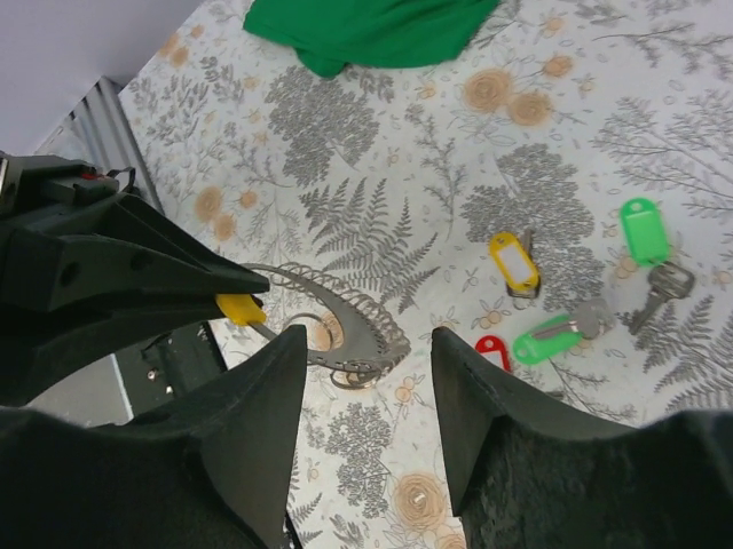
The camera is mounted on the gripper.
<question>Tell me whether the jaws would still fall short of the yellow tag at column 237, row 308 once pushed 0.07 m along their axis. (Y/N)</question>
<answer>N.</answer>
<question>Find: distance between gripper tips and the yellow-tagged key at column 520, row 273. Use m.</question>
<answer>0.202</answer>
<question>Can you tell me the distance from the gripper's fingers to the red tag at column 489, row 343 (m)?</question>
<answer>0.197</answer>
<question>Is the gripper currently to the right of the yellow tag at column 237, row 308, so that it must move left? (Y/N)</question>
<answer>Y.</answer>
